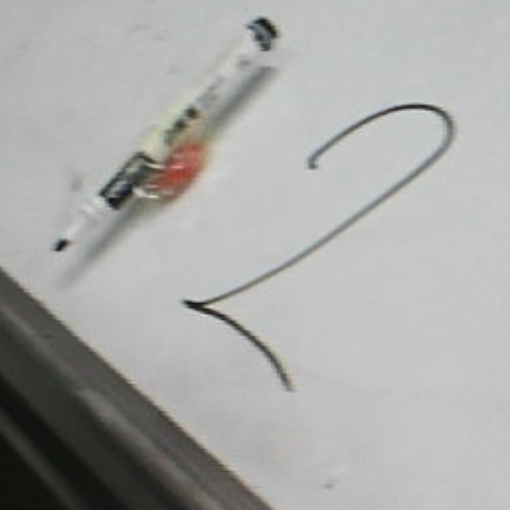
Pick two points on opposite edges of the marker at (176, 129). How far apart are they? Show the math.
True size ≈ 12.5 cm
Edges: (80, 232), (274, 26)
Apparent size = √((274 - 80)² + (232 - 26)²) = 283 px
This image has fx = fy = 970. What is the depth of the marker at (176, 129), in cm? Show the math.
Depth = focal length · true size / apparent size = 970 · 12.5 / 283 = 42.8 cm
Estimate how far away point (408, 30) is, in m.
0.42
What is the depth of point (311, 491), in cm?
33.4
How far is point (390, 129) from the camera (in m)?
0.40
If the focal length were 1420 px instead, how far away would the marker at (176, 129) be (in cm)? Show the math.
Depth = focal length · true size / apparent size = 1420 · 12.5 / 283 = 62.7 cm
